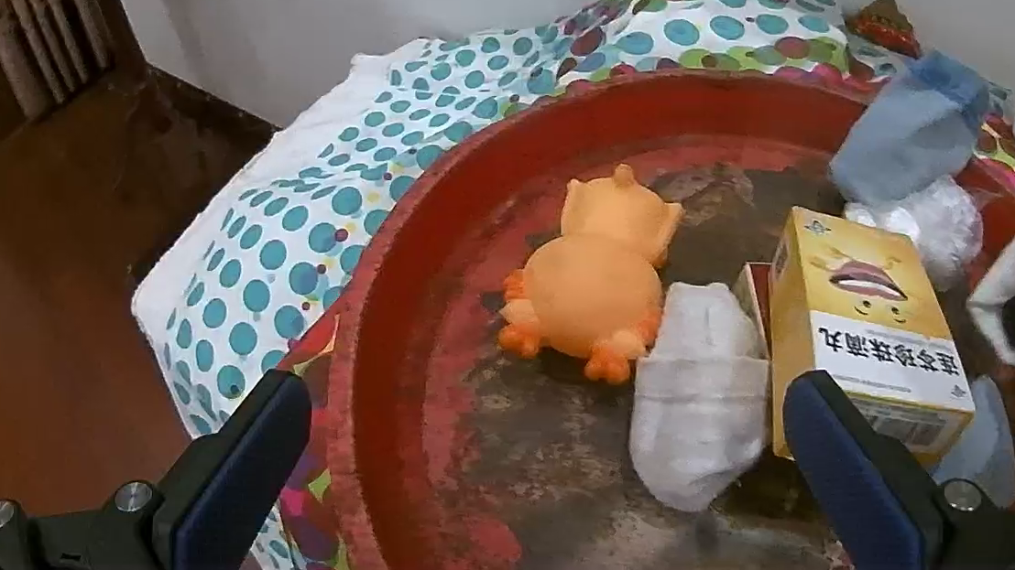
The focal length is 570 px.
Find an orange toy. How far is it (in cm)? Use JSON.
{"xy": [586, 295], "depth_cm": 18.8}
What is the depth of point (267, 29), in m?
1.00
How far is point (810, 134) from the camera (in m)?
0.30
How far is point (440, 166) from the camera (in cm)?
24.0
